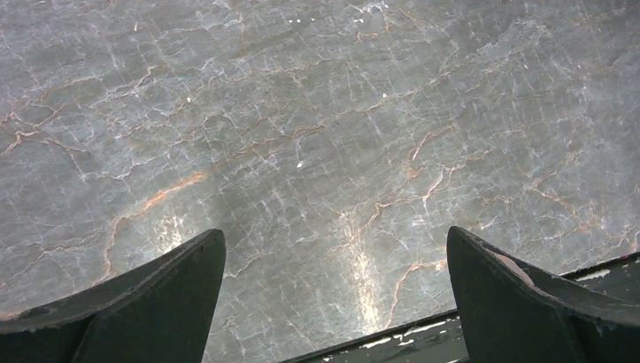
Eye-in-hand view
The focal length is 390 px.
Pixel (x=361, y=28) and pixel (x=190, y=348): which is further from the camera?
Pixel (x=361, y=28).
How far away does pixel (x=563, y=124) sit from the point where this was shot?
40.3 cm.
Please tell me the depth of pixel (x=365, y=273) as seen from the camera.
34.2 cm.
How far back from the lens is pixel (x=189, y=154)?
32.1 cm.
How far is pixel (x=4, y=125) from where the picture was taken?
29.6 cm.
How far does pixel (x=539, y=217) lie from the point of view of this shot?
38.5 cm.
